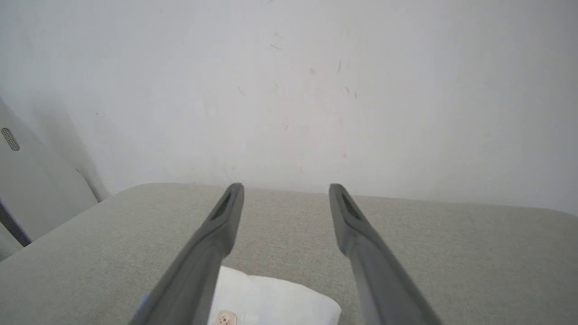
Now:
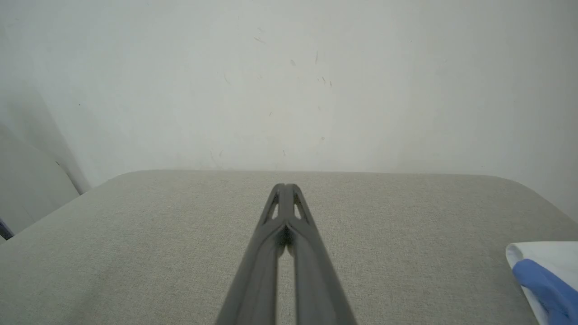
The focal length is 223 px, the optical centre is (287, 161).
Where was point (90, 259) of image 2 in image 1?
[75, 298]
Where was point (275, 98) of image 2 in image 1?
[292, 111]
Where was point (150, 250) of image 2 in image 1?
[137, 294]
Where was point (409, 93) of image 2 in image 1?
[450, 107]
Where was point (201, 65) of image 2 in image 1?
[214, 75]
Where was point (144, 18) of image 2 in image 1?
[157, 26]
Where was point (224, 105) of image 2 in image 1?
[237, 117]
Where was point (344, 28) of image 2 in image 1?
[373, 32]
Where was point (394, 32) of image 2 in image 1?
[434, 36]
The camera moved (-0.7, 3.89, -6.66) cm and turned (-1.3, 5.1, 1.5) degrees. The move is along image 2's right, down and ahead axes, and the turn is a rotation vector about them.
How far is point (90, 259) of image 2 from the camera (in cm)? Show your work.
Match in image 1: (75, 298)
Lens distortion: too large to triangulate
Depth by eye ≈ 33.8 cm
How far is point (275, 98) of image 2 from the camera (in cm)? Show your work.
Match in image 1: (292, 111)
Lens distortion: small
Corrected for the turn = (292, 111) rotated by (1.3, -5.1, -1.5) degrees = (271, 106)
Shift in y = 106 − 98 = 8 px, too small to triangulate
Depth by eye ≈ 64.6 cm
